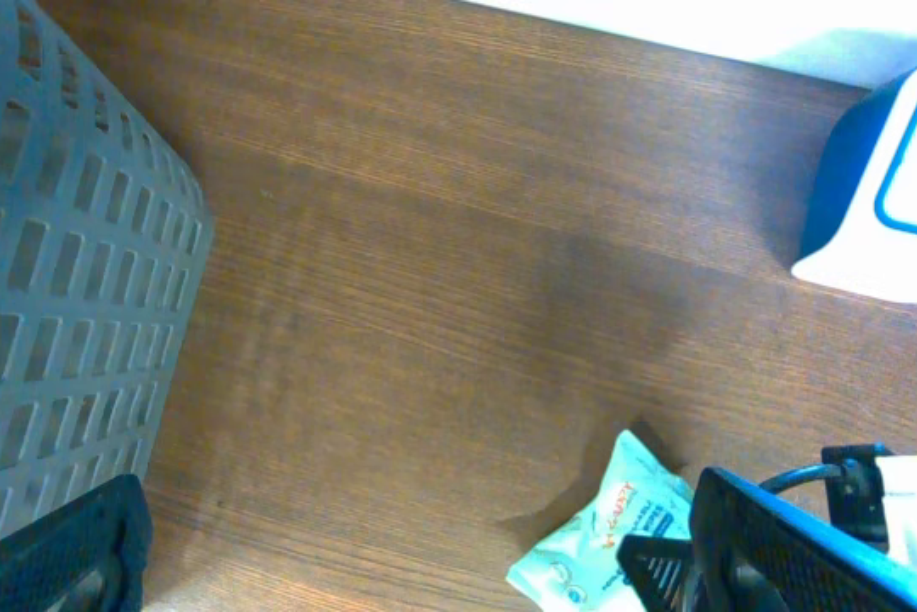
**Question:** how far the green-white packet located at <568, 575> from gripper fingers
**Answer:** 296 millimeters

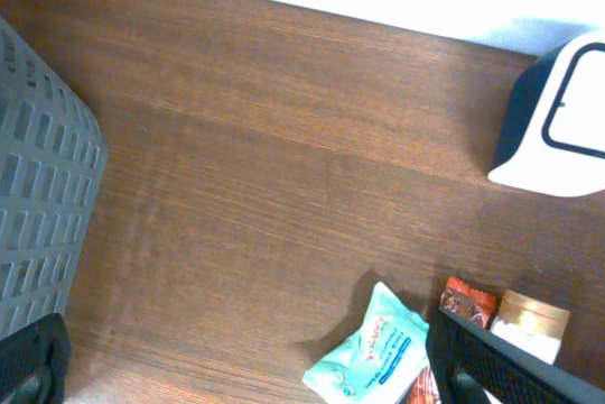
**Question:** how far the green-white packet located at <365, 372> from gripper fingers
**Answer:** 298 millimeters

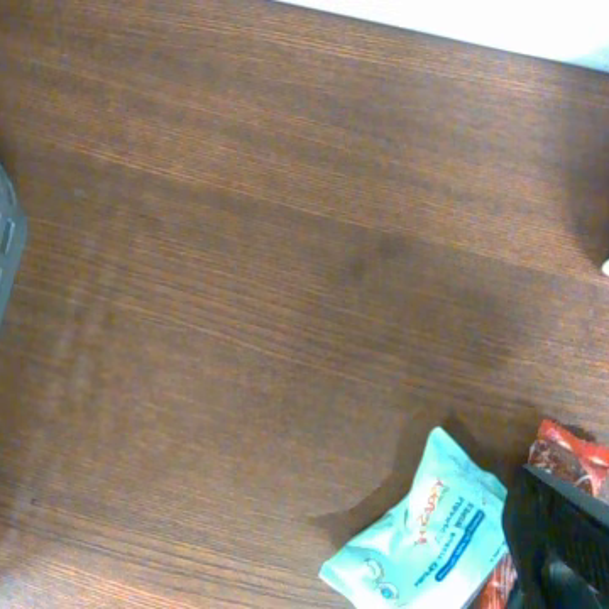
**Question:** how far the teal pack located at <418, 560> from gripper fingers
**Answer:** 297 millimeters

